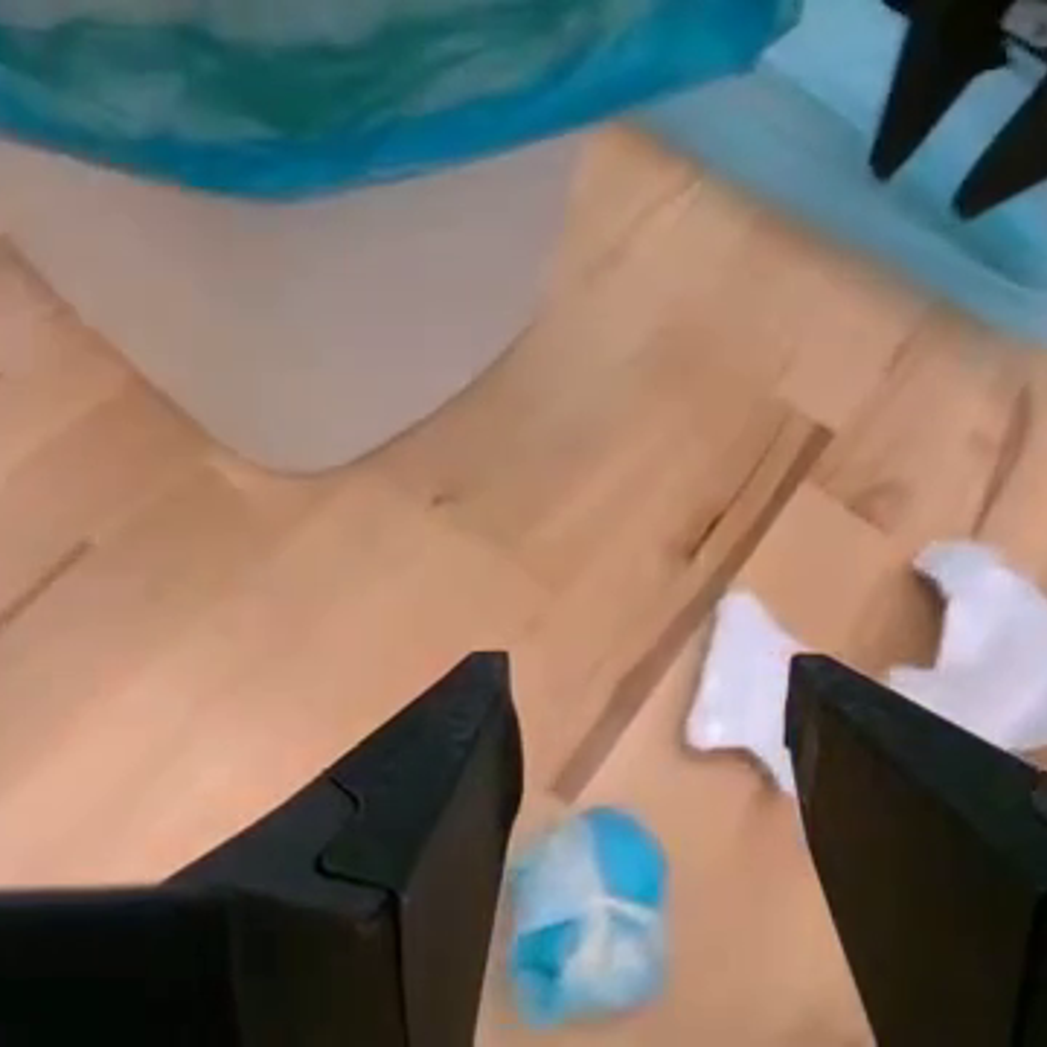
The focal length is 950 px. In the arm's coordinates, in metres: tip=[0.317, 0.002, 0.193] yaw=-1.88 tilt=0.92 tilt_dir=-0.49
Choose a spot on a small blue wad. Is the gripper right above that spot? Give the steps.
Small blue wad: at (586, 900)
Going straight down, the gripper lands at: (447, 943)
Gap right in the image ≈ 0.033 m
Gap up in the image ≈ 0.007 m
Image right, in the arm's axes = (cos(yaw), sin(yaw)) = (cos(-1.88), sin(-1.88)) = (-0.304, -0.953)
Image up, in the arm's axes = (-sin(yaw), cos(yaw)) = (0.953, -0.304)
Move = gap right × image right + gap up × image up = 0.033 × (-0.304, -0.953) + 0.007 × (0.953, -0.304) = (-0.003, -0.034) m
Goal = tip + move = (0.317, 0.002) + (-0.003, -0.034) = (0.314, -0.032) m
Distance to move = √((-0.003)² + (-0.034)²) = 0.034 m
Lined up (within 0.02 m)? 0.034 ≥ 0.02, so no
